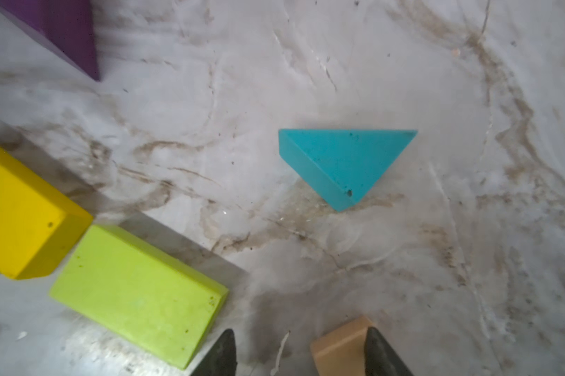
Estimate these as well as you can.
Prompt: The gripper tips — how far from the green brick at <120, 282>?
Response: Roughly 0.075 m.

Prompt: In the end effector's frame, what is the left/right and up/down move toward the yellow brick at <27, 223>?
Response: Left by 0.108 m, up by 0.042 m.

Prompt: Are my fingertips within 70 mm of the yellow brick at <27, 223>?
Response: nope

